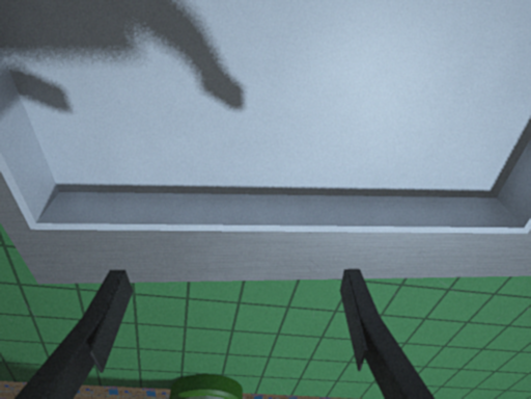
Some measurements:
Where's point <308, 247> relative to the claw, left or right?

right

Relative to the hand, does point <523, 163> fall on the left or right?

right

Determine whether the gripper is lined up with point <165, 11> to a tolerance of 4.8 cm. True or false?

false

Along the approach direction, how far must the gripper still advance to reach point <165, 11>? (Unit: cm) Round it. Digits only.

10

